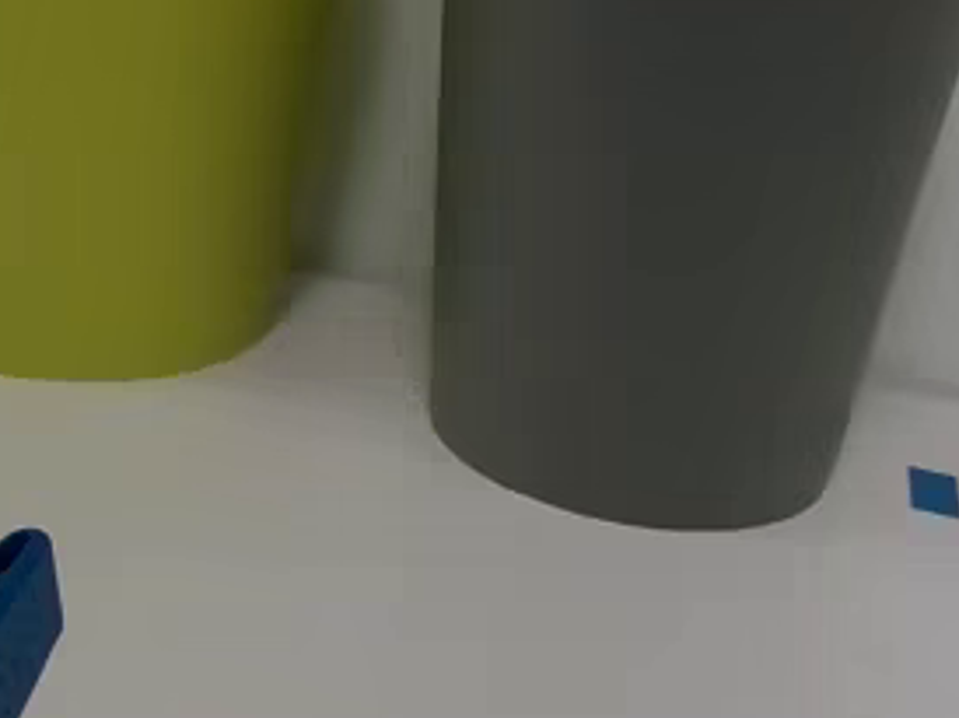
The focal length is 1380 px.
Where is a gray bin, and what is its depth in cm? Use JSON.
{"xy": [694, 173], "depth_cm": 42.4}
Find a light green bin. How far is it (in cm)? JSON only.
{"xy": [92, 50], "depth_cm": 46.4}
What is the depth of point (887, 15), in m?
0.42
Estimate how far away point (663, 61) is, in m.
0.41
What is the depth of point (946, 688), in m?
0.40
